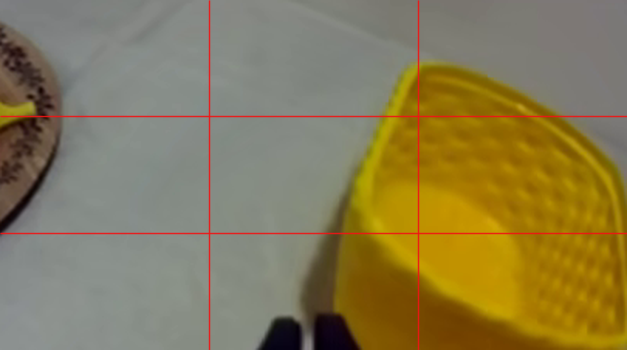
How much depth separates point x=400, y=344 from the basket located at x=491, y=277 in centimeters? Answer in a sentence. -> The range offset of the basket located at x=491, y=277 beyond point x=400, y=344 is 12.8 cm.
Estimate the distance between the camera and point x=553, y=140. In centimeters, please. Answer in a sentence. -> As far as I can tell, point x=553, y=140 is 43.0 cm from the camera.
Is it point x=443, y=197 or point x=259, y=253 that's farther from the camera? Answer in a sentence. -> Of point x=443, y=197 and point x=259, y=253, the one sitting further away is point x=443, y=197.
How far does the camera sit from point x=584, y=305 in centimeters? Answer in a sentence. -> Measured from the camera, point x=584, y=305 is 34.9 cm away.
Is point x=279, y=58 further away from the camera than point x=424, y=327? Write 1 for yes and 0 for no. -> 1
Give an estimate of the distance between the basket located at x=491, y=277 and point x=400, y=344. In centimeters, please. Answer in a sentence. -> The basket located at x=491, y=277 and point x=400, y=344 are 15.5 cm apart.
